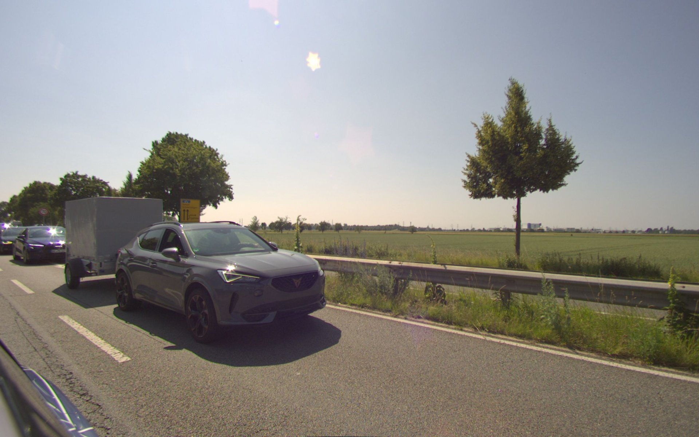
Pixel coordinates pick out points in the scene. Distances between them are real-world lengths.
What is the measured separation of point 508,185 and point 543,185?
94.9 inches

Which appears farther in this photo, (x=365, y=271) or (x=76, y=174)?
(x=76, y=174)

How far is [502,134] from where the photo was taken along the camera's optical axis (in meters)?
18.7

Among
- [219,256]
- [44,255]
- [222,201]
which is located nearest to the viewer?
[219,256]

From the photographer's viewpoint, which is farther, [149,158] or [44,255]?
[149,158]

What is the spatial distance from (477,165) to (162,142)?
37.3 metres

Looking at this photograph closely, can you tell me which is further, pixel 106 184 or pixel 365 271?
pixel 106 184

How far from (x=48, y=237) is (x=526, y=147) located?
72.2ft

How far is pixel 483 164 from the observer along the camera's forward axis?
20.4 metres

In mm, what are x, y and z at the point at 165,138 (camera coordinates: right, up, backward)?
(-21129, 9046, -42851)

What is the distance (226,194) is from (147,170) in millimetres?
7876

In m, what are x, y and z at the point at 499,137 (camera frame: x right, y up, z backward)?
(7.81, 3.87, -18.23)

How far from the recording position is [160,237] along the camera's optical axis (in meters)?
5.81

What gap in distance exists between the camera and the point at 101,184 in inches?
2845

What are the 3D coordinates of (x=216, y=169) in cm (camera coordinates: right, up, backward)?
(-1396, 511, -3960)

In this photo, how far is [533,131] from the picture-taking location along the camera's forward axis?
1950 centimetres

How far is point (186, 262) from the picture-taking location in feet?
15.9

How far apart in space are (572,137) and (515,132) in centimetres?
268

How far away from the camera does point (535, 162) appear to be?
18037 millimetres

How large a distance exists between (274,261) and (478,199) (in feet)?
58.4

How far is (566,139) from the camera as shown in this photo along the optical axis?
714 inches

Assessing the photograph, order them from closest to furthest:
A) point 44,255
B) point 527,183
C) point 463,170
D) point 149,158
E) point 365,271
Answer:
1. point 365,271
2. point 44,255
3. point 527,183
4. point 463,170
5. point 149,158

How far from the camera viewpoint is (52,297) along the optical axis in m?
7.52
